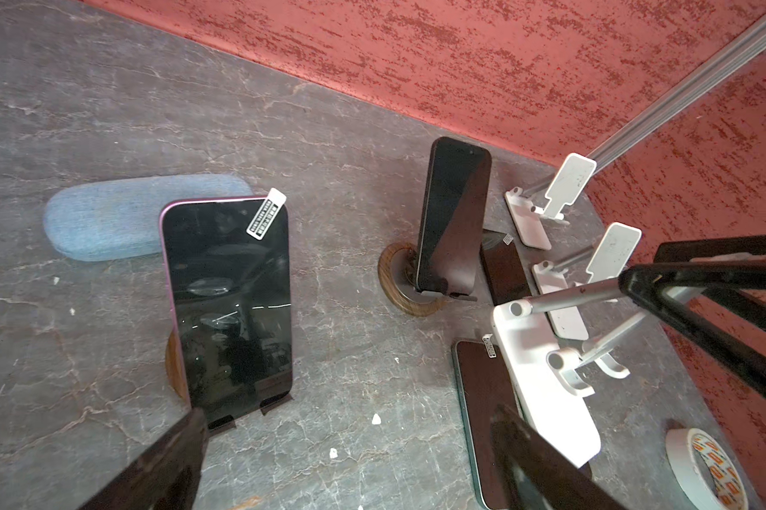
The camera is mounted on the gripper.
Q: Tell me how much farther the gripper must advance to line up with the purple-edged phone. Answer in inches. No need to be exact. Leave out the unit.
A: 4
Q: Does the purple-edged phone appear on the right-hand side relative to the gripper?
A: No.
